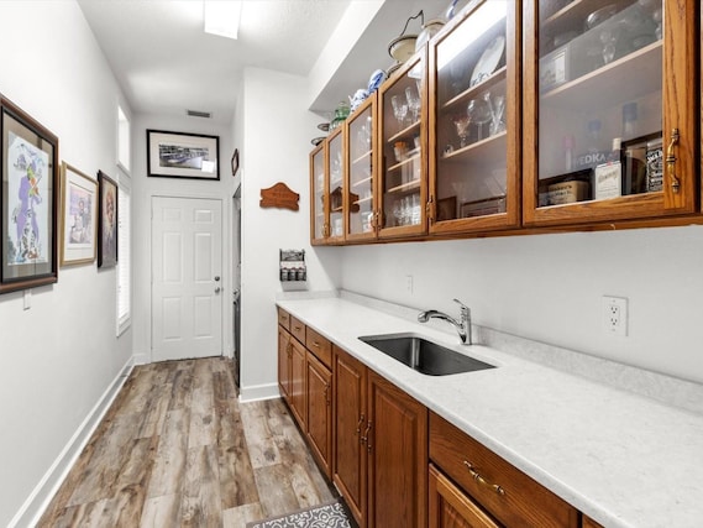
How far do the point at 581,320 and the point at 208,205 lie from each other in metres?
4.38

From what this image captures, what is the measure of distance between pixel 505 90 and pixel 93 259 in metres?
2.96

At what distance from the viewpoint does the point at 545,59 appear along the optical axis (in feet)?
3.80

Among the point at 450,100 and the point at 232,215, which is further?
the point at 232,215

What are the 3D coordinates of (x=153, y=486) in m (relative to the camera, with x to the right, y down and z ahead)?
(-1.08, 1.22, 2.18)

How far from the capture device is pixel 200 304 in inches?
190

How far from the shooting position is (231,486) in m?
2.18

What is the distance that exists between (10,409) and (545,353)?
7.28 ft

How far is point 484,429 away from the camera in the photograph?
3.08ft

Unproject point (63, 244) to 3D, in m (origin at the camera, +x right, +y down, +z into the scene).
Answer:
(-1.68, -0.12, 2.33)

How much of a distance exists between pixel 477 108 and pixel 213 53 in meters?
2.53

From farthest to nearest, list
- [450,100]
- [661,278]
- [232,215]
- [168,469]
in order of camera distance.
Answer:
[232,215] → [168,469] → [450,100] → [661,278]

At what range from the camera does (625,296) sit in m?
1.22

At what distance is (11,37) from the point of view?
1.72 meters

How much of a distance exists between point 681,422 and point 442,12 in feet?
6.93

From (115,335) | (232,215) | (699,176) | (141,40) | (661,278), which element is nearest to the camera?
(699,176)

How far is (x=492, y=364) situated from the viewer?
1545 mm

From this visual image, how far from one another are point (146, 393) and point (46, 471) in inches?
62.1

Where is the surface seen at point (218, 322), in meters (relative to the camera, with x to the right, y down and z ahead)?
(-1.64, 0.72, 4.89)

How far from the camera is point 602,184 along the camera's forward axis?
99 centimetres

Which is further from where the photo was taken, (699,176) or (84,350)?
(84,350)

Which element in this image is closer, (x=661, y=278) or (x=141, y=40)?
(x=661, y=278)

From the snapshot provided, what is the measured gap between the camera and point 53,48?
218cm
